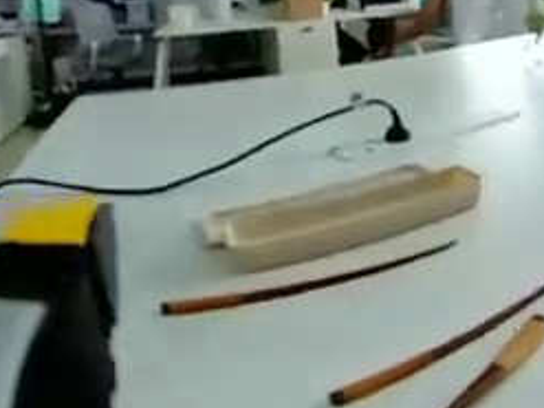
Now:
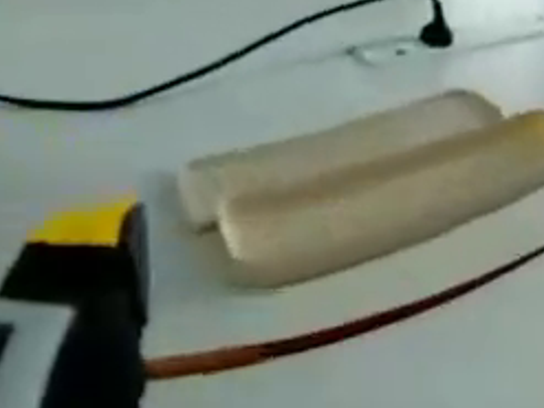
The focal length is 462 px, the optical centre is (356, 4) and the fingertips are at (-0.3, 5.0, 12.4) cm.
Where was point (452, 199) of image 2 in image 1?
[407, 216]
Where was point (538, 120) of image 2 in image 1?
[455, 173]
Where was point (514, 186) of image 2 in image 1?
[443, 206]
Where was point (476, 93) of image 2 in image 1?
[420, 165]
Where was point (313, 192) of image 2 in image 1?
[301, 217]
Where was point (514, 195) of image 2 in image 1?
[446, 213]
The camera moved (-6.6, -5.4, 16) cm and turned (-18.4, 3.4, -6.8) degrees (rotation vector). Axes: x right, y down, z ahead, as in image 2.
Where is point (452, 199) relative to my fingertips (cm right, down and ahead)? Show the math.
Same point in image 1: (407, 216)
Lens distortion: significant, but it mostly cancels in the depth
Corrected for the turn = (407, 216) rotated by (18.4, -3.4, 6.8) degrees = (361, 57)
Parallax in y = 57 - 199 = -142 px
Pixels from centre = 57 - 4 = 53 px
Depth = (focal length · move down - pixels from centre · move ahead) / parallax = (462 · (-5.4) - 53 · 16) / (-142) = (-2494.8 - 848) / (-142) = -3342.8 / (-142) = 23.5 cm
Right of the camera ≈ 5.3 cm
Down from the camera ≈ 10.8 cm
From the fingertips = (right, down, depth) - fingertips = (5.3, 10.8, 23.5) - (-0.3, 5.0, 12.4) = (5.6, 5.8, 11.1) cm
Between the fingers? no
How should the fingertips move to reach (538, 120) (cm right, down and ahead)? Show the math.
Same point in image 1: (455, 173)
Lens distortion: too large to triangulate
Estimated depth ≈ 29.3 cm
Right of the camera ≈ 12.5 cm
Down from the camera ≈ 8.0 cm
From the fingertips = (right, down, depth) - fingertips = (12.5, 8.0, 29.3) - (-0.3, 5.0, 12.4) = (12.8, 3.0, 16.9) cm
Between the fingers? no
